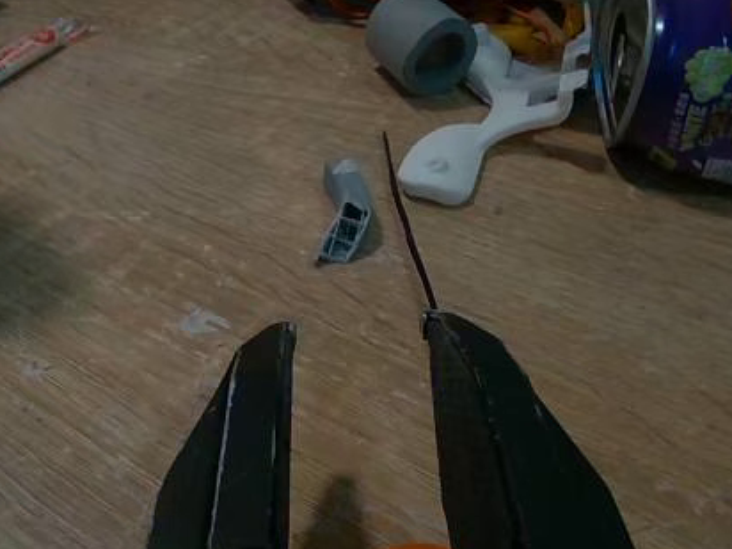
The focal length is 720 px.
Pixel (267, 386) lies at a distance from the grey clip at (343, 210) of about 10 cm.
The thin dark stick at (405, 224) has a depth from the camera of 19 cm.
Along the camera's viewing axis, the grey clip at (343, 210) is 18 cm out.
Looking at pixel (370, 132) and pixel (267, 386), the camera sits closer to pixel (267, 386).
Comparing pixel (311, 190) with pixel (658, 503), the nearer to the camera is pixel (658, 503).
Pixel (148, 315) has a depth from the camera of 16 cm.
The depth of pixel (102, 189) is 19 cm.
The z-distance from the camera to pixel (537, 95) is 22 cm.
